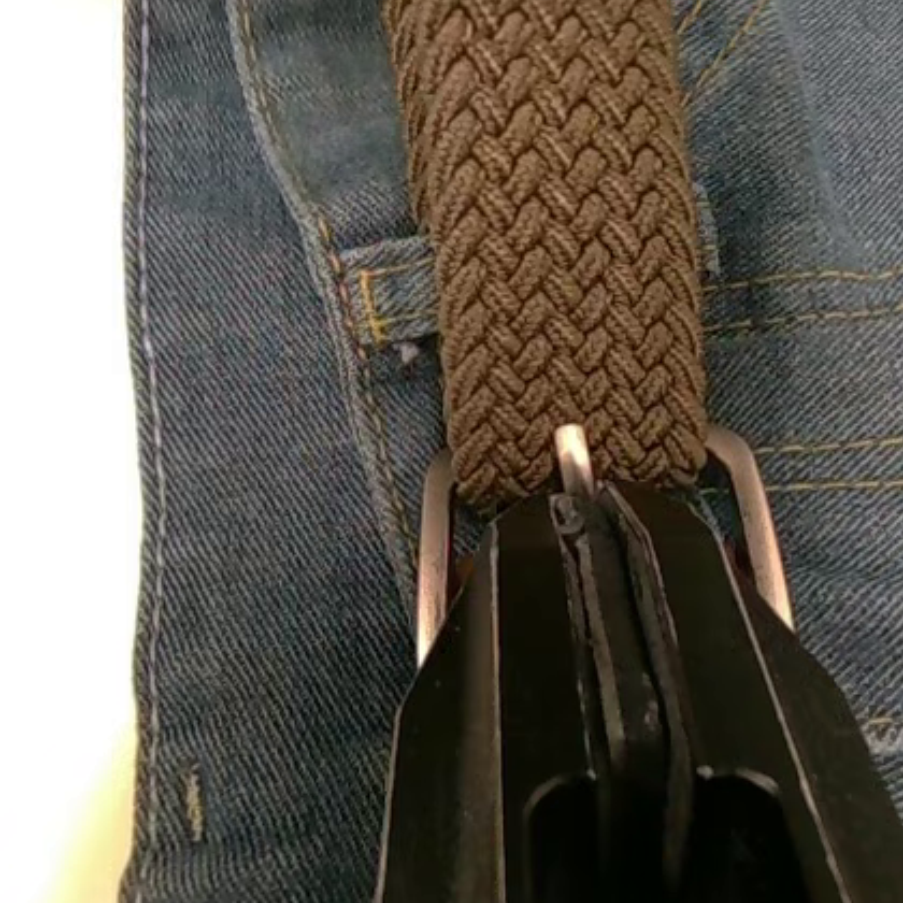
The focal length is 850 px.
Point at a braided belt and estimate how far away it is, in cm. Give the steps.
Location: (536, 74)
Edges: (432, 236), (692, 206)
Apparent span = √((692 − 432)² + (236 − 206)²) = 262 px
Actual span ≈ 2.8 cm
Depth = focal length × actual span / apparent span = 850 × 2.8 / 262 = 9.1 cm
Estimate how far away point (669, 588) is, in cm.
6.8
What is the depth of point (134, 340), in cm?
11.1
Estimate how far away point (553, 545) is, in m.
0.075
